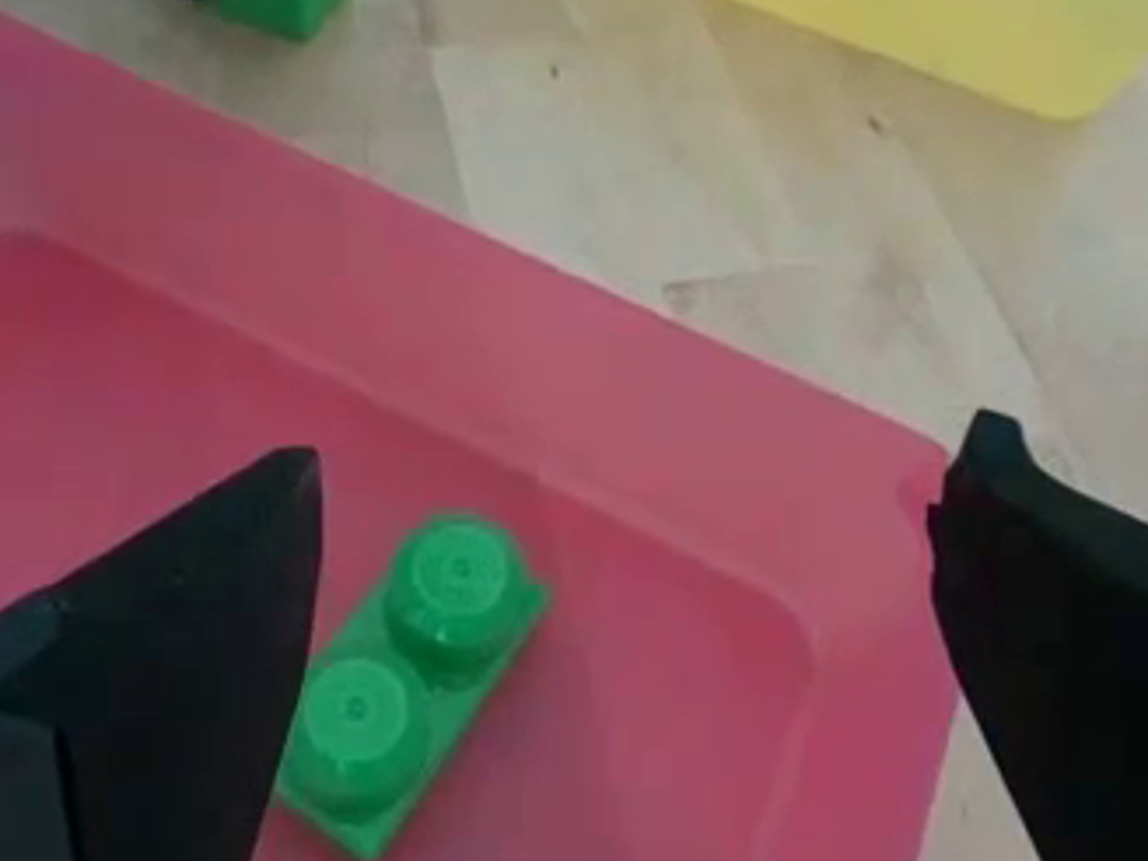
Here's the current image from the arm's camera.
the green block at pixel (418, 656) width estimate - 30 mm
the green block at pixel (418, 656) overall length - 62 mm
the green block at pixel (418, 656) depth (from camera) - 215 mm
